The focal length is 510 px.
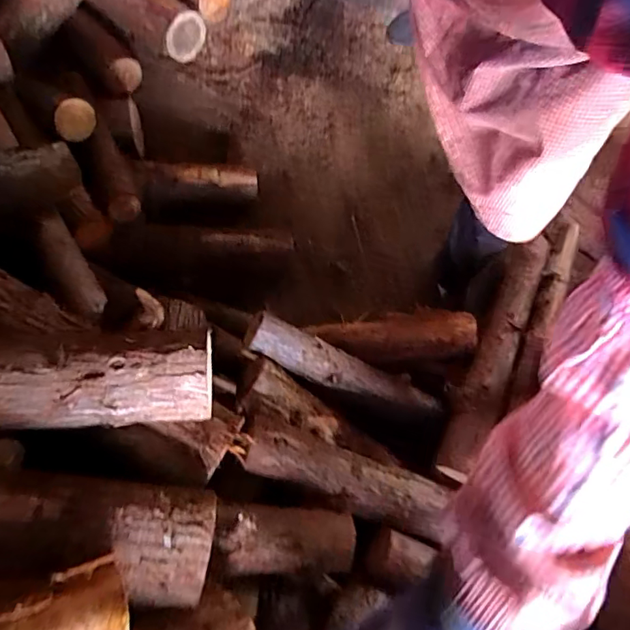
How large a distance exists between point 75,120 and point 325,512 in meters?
0.887

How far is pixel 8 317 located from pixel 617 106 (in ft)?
2.373

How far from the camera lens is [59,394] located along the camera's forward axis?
0.509 m

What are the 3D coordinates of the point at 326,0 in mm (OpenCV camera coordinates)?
(37, -1005, 1641)

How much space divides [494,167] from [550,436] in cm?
48.1

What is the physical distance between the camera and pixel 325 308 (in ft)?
3.952

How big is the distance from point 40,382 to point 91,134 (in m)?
0.735

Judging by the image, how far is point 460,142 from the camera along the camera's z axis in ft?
2.547

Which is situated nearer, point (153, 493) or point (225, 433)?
point (153, 493)

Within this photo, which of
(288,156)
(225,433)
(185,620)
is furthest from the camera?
(288,156)

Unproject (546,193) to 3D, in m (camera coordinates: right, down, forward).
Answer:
(0.319, -0.168, 0.707)

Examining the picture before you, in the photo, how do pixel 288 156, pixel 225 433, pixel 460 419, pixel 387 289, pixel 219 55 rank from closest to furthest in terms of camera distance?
pixel 225 433 < pixel 460 419 < pixel 387 289 < pixel 288 156 < pixel 219 55

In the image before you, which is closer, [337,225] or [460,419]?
[460,419]

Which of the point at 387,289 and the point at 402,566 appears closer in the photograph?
the point at 402,566

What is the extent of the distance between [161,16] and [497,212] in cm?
122.3

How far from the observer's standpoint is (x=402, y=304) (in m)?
1.196

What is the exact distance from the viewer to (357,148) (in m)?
1.404

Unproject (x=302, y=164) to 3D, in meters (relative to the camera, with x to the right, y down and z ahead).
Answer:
(-0.033, -0.411, 1.396)

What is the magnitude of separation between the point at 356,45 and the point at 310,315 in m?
0.937

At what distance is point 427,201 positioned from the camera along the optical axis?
1316mm

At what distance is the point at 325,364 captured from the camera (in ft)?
2.715

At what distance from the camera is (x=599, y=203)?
1248mm

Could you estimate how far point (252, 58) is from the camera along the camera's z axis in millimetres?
1576
